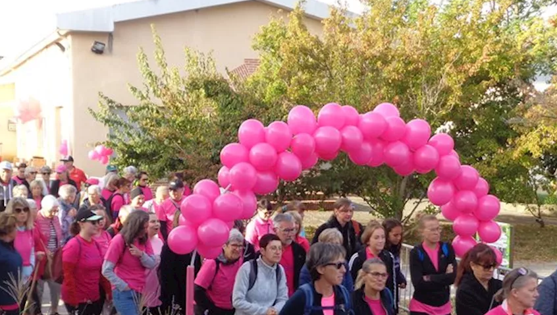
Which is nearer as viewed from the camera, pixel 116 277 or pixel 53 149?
pixel 116 277

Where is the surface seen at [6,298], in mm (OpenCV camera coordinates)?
(-2442, 1266, 5335)

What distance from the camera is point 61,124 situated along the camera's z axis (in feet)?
67.3

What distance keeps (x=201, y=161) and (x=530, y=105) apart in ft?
20.2

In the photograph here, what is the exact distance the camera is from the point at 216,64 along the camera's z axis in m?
19.6

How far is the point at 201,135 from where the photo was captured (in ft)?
40.1

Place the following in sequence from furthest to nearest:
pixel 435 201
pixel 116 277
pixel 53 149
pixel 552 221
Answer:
pixel 53 149
pixel 552 221
pixel 435 201
pixel 116 277

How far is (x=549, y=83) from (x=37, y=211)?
30.1 ft

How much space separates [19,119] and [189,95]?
15013 millimetres

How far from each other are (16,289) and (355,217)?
1296 cm

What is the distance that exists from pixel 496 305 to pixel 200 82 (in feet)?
28.4

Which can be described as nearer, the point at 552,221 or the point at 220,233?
the point at 220,233

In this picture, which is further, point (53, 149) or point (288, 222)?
point (53, 149)

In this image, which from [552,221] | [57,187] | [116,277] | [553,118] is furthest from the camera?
[552,221]

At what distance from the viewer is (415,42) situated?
11.1 meters

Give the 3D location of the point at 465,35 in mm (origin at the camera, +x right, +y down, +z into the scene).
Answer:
(3561, -2328, 11693)

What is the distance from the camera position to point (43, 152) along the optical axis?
22939 millimetres

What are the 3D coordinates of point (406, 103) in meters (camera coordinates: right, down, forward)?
(2.47, -1.05, 11.76)

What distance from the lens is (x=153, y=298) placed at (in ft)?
19.7

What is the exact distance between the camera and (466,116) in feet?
39.9

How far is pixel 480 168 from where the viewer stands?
12.0 meters

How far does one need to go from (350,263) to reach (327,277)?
2027mm

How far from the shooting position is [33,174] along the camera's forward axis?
11.1 m
